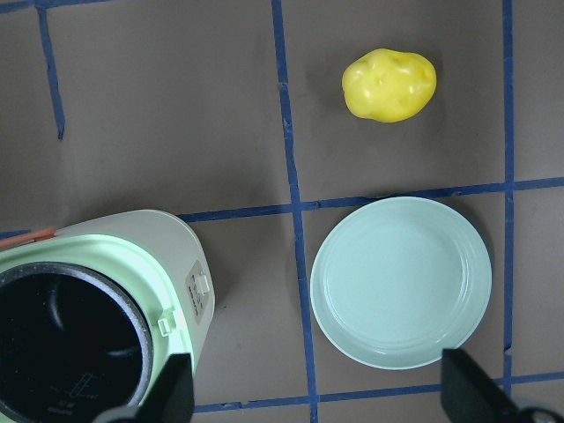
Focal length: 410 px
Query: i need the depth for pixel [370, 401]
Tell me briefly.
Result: Roughly 50.1 centimetres.
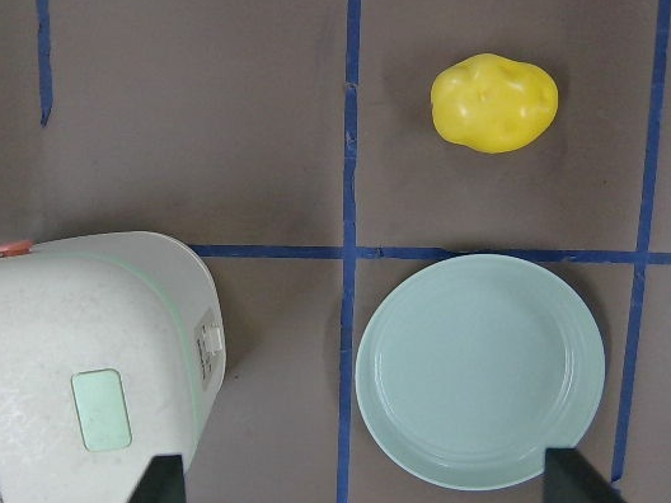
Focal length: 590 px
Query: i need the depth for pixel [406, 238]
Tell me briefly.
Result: Roughly 48.3 centimetres.
